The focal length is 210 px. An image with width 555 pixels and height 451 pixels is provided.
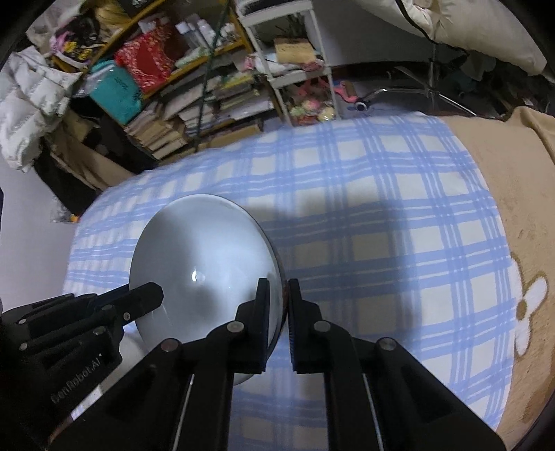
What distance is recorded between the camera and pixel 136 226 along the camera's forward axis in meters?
0.275

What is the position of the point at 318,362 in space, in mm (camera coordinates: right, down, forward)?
(15, 47, 65)

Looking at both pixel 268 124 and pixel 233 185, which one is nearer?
pixel 233 185

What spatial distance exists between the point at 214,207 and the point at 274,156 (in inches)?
5.57

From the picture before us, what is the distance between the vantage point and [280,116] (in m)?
0.856

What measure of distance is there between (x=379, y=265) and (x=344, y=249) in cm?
3.2

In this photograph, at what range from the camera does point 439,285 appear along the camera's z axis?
12.7 centimetres

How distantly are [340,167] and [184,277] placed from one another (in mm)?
177

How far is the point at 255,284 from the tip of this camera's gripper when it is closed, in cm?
2.0

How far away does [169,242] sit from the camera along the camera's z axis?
141 mm

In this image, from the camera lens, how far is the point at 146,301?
121 millimetres

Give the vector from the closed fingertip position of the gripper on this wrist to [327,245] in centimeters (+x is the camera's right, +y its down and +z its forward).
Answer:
(4.2, -2.3, 4.6)

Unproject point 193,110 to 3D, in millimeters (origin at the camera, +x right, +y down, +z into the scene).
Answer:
(-362, -515, 769)

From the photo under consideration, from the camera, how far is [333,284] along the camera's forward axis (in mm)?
160

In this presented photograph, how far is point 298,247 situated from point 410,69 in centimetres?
130.1

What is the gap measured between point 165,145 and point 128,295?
1.013m

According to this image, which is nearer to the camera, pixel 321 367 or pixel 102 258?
pixel 321 367

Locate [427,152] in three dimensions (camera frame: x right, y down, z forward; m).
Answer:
(0.162, -0.083, 0.177)

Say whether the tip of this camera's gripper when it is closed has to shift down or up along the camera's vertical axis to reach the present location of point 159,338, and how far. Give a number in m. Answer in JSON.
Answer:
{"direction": "down", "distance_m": 0.039}

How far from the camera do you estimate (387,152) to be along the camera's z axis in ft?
0.628

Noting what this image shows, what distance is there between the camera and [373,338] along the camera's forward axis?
0.133 m

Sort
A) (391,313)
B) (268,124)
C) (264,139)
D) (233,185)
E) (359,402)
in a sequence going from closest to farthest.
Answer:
(359,402)
(391,313)
(233,185)
(264,139)
(268,124)

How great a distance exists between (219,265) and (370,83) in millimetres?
1122

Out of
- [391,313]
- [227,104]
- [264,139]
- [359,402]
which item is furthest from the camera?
[227,104]

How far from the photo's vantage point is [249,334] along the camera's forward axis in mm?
77

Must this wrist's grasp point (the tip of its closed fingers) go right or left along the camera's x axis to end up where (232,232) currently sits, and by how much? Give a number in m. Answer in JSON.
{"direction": "left", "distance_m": 0.030}

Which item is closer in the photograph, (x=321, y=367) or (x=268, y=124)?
(x=321, y=367)
